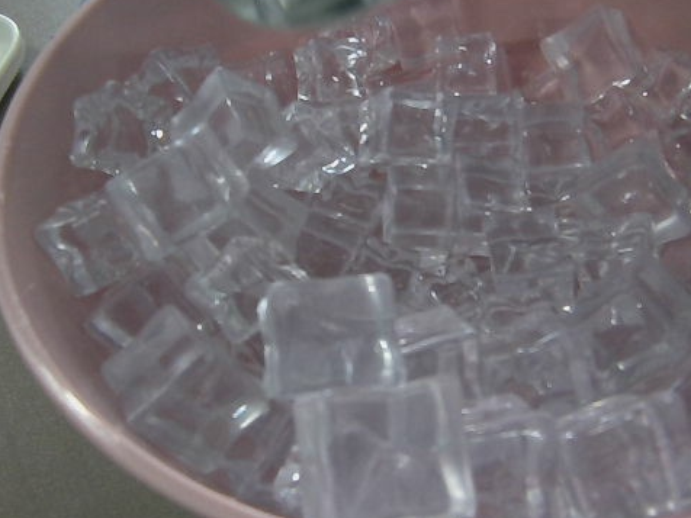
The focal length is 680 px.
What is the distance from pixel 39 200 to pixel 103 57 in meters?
0.049

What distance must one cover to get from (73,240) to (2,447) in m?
0.105

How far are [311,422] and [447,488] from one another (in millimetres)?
25

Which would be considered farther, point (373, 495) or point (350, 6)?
point (350, 6)

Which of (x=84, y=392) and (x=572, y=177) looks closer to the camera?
(x=84, y=392)

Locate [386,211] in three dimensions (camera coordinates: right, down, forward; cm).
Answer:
(1.2, -1.4, 19.1)

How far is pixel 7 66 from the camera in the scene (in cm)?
31.9

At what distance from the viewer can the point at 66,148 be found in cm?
16.7

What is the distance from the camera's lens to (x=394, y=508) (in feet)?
0.353

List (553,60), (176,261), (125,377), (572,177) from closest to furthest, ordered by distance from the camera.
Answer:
(125,377) < (176,261) < (572,177) < (553,60)

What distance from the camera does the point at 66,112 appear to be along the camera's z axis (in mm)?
169

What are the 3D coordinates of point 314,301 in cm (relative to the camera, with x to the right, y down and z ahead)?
(-0.6, 0.8, 13.3)

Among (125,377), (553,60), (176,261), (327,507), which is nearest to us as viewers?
(327,507)

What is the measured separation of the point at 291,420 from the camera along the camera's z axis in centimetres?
12.9

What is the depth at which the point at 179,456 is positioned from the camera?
4.77 inches

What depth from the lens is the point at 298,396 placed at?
124mm

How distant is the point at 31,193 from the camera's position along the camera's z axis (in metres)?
0.151

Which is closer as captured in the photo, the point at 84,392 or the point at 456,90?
the point at 84,392

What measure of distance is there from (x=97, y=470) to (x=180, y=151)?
0.108 m

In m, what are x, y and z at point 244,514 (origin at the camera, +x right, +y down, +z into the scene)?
(-0.014, 0.036, 0.097)

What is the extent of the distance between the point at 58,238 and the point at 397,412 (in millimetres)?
82

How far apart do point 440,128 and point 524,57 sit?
0.174 ft

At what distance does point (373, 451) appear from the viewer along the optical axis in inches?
4.46
